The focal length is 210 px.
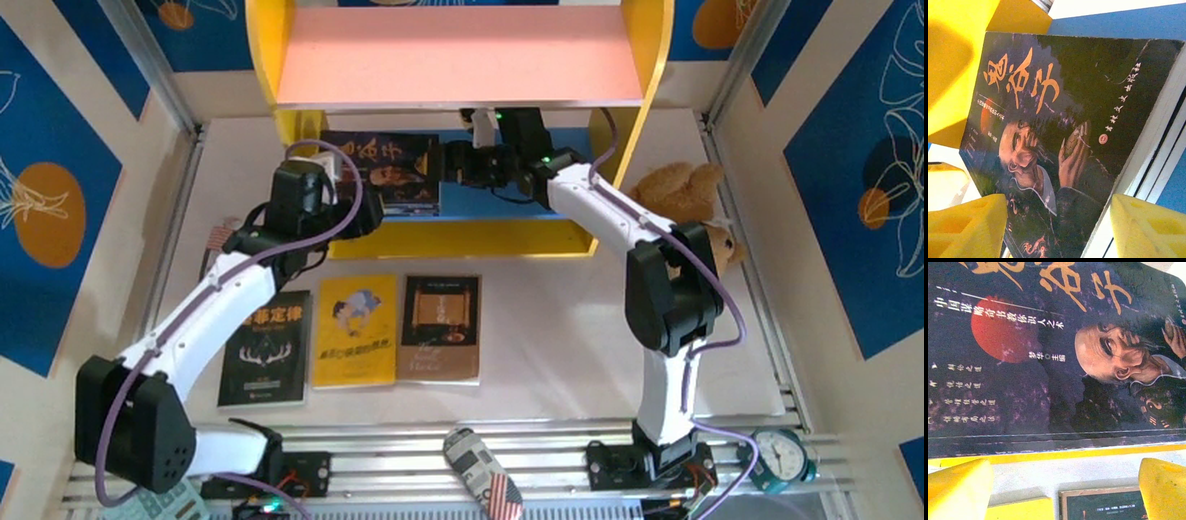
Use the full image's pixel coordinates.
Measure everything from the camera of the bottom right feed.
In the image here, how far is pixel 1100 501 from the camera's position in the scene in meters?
0.270

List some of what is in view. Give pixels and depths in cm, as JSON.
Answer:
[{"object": "portrait book", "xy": [1051, 353], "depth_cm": 12.0}]

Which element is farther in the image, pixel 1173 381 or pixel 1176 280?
pixel 1176 280

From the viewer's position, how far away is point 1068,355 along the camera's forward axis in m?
0.123

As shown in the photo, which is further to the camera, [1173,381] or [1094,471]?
[1094,471]

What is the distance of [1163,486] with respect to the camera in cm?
7.1

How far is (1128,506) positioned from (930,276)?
315mm

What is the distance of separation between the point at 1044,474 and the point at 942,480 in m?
0.214

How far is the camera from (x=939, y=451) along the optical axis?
0.090m

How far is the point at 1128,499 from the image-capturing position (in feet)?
0.925

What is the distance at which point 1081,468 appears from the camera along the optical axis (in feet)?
0.951

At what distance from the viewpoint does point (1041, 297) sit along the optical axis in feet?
0.414

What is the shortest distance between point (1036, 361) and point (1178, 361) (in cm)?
10.8

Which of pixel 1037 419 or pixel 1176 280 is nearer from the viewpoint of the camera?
pixel 1037 419

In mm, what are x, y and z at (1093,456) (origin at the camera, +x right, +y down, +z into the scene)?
(52, 93, 299)

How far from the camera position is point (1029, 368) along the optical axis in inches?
4.43

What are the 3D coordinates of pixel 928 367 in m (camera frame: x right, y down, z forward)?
(-0.057, -0.010, 0.094)

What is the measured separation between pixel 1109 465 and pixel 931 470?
22.7 centimetres
